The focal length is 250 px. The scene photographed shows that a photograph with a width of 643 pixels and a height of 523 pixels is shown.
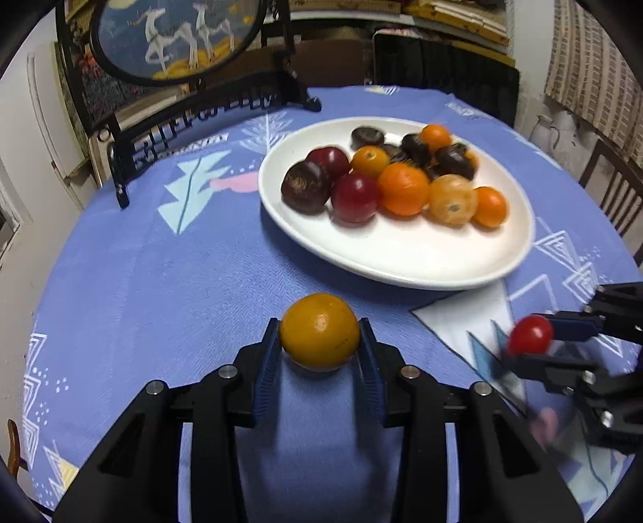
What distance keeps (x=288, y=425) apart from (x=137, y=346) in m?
0.125

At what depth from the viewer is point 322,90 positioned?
0.510 m

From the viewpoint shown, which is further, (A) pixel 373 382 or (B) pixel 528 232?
(B) pixel 528 232

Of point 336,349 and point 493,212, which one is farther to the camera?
point 493,212

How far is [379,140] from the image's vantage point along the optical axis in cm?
25.1

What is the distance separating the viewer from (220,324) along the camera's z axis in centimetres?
15.3

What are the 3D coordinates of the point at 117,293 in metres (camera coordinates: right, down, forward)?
(-0.187, 0.027, 0.172)

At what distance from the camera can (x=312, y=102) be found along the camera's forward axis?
39.5 cm

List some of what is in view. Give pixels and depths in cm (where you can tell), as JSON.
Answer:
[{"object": "yellow-orange fruit", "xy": [319, 330], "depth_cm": 9.8}, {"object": "wooden chair", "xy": [615, 193]}, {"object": "white plate", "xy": [402, 257], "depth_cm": 16.9}]

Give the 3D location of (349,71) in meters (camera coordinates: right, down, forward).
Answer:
(0.149, -0.898, 0.890)

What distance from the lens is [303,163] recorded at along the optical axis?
179 millimetres

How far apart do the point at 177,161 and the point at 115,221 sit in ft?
0.444

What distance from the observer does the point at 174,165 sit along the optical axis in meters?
0.310

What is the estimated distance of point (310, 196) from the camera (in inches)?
7.17

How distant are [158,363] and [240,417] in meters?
0.113

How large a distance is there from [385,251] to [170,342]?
167 millimetres

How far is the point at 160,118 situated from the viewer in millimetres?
286

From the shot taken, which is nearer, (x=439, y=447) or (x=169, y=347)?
(x=439, y=447)
